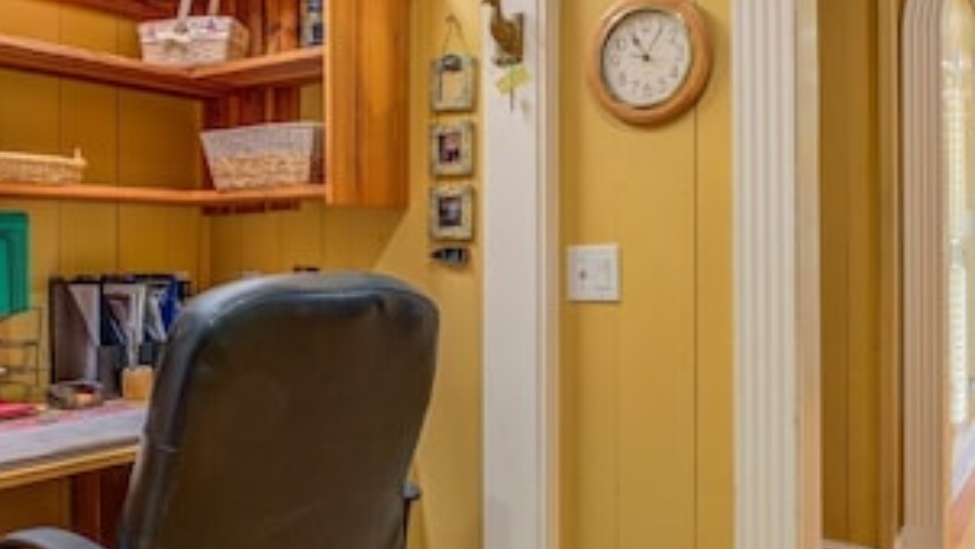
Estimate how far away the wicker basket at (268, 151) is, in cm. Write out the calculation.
Endpoints: (203, 160), (322, 153)
Physical size ≈ 31.9 cm
Size in the image = sqrt((322 - 203)^2 + (160 - 153)^2) = 119 px
Focal length ≈ 870 px
Depth = focal length * physical size / size in the image = 870 * 31.9 / 119 = 233.2 cm
